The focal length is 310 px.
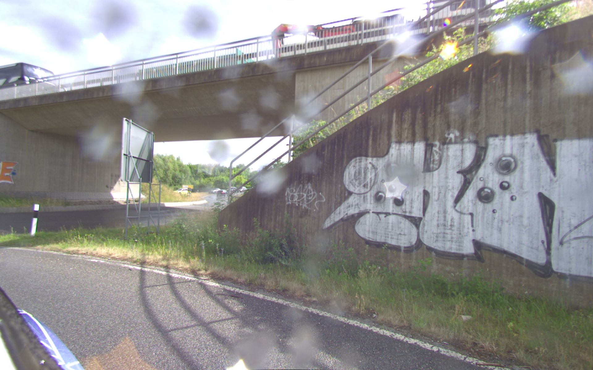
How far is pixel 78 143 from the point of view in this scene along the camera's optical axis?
81.3ft

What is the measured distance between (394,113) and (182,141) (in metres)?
23.1

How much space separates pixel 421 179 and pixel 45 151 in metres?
26.8

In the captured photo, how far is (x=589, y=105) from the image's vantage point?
13.0 ft

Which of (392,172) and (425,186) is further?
(392,172)

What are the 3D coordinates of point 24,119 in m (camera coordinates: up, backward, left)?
(4.13, -20.15, 17.46)

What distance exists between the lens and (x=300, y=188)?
685 cm

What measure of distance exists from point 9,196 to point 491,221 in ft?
87.2

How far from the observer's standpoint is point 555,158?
13.7 ft

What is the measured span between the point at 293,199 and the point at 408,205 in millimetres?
2523

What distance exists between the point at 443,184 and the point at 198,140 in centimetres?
2233

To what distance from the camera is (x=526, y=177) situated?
436 cm

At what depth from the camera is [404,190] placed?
216 inches

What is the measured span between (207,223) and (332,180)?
5.07m

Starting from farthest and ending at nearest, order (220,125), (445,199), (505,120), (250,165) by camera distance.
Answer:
(220,125), (250,165), (445,199), (505,120)

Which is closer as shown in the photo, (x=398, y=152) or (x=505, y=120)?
(x=505, y=120)

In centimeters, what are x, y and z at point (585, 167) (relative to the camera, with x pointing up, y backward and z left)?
(21, -397, -379)

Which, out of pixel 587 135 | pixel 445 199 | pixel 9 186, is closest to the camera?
pixel 587 135

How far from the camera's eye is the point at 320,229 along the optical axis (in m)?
6.43

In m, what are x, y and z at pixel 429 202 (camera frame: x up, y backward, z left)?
(-0.30, -5.20, -2.33)

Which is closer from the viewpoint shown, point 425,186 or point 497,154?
point 497,154

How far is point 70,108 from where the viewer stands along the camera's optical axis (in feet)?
58.8

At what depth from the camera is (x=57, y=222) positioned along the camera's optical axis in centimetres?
1351
